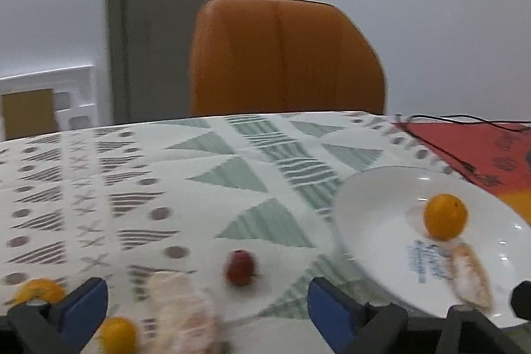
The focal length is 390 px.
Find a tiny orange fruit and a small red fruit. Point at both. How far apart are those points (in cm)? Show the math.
Tiny orange fruit: pixel (446, 212), depth ≈ 29.8 cm
Small red fruit: pixel (241, 266), depth ≈ 26.2 cm
Gap in the image plane ≈ 19.2 cm
Depth gap = 29.8 - 26.2 = 3.6 cm
Total distance = √(gap in the image plane² + depth gap²) = √(19.2² + 3.6²) = 19.5 cm
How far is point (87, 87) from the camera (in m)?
1.578
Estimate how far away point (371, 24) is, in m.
1.205
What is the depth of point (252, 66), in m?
0.755
